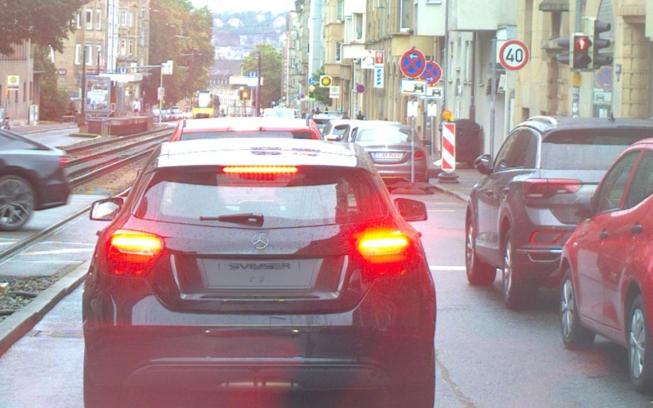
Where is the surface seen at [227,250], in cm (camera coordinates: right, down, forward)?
(-48, 22, 1037)

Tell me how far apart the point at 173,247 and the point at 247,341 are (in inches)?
23.1

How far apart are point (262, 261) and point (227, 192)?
1.34ft

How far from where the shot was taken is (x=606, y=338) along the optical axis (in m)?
14.3

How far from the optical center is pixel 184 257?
34.1 ft

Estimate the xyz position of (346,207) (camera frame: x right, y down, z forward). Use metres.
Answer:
(0.10, 0.02, 10.41)

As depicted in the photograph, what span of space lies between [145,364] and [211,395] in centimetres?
35

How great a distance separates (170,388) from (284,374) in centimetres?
55

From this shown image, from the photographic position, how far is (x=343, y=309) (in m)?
10.4

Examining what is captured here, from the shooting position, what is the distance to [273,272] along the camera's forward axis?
34.0 ft

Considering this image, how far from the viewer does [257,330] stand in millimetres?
10302

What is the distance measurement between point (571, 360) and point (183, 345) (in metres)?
4.25

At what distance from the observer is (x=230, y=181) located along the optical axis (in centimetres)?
1052

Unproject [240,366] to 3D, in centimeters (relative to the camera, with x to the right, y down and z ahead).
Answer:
(-41, 78, 1034)

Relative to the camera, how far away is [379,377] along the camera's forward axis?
1031 centimetres

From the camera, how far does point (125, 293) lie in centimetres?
1037

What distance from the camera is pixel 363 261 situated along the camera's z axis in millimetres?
10435

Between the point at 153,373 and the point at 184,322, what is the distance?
0.28 m
